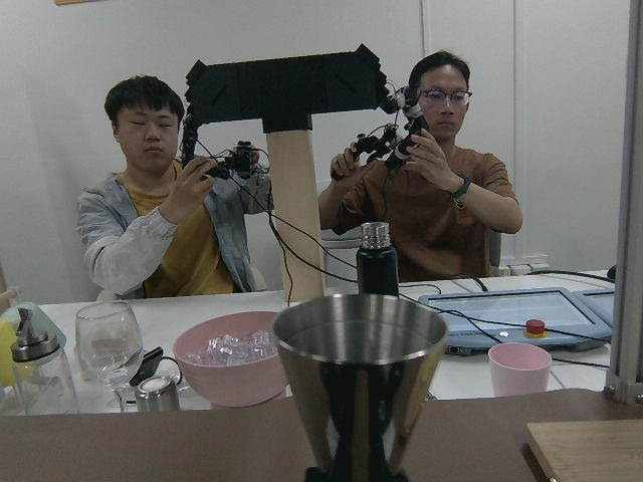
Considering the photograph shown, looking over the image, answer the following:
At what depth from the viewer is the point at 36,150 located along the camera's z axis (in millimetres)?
2300

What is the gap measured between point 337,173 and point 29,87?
1.852 meters

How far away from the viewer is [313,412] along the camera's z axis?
0.122m

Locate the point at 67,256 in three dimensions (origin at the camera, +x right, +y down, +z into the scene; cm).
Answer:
(-131.9, 6.7, 242.2)

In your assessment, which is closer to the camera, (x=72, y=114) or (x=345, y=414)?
(x=345, y=414)

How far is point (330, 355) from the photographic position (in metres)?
0.152

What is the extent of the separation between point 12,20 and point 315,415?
2.728 metres

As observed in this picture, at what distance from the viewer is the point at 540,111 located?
2210 millimetres

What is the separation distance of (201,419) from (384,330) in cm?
39.3

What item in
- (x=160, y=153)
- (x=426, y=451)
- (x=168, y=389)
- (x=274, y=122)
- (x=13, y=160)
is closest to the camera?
(x=426, y=451)

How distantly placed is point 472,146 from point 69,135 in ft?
6.435

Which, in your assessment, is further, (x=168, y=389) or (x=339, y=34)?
(x=339, y=34)

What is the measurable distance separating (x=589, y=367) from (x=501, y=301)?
0.226 metres

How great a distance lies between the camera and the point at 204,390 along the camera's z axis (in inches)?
24.58

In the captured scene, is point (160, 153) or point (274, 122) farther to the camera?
point (160, 153)

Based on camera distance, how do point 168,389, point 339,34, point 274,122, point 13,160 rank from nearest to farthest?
point 168,389 → point 274,122 → point 339,34 → point 13,160

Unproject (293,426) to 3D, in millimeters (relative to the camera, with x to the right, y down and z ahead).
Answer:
(-28, 179, 458)

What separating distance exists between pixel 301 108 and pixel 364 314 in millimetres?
895

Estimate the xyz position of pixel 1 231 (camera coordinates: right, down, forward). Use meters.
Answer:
(-1.649, -0.063, 2.393)

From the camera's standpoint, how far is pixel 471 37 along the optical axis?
2.136m

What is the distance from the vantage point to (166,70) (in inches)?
87.01

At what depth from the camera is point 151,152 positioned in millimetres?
1211

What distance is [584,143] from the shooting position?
2.249 metres
